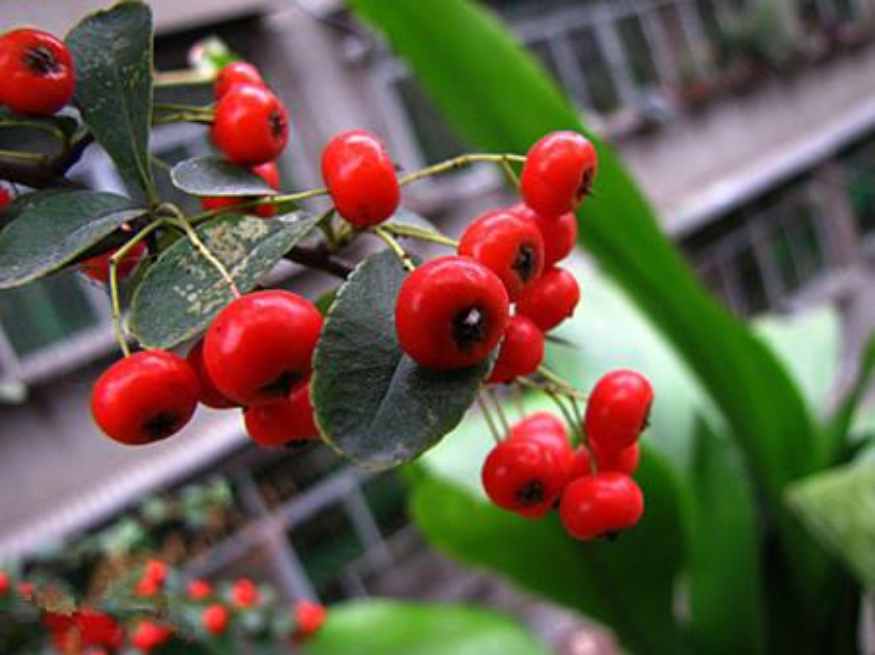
The span of the green leaf at pixel (382, 376) from edge to edge is 1.0 cm.
Of the bright red fruit at pixel (261, 346) and the cluster of red berries at pixel (578, 469), the more distant from the viewpoint is the cluster of red berries.
The breadth of the cluster of red berries at pixel (578, 469) is about 1.0 cm.
Measured in 3D, the distance from the cluster of red berries at pixel (578, 469) to the bright red fruit at pixel (261, 346) is 3.4 cm.
